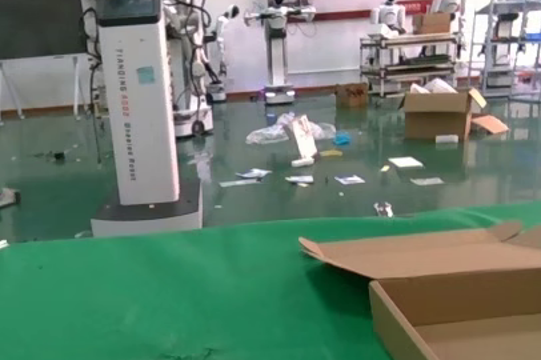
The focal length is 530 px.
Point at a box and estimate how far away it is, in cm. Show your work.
Location: (436, 22)
Opposite edges: (413, 24), (450, 22)
Span in pixels = √((450 − 413)² + (24 − 22)²) = 37 px
Physical span ≈ 36.9 cm
Distance = focal length × physical span / span in pixels = 530 × 36.9 / 37 = 528.6 cm
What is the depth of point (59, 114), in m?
6.41
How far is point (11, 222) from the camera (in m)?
3.30
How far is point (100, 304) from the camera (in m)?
0.62
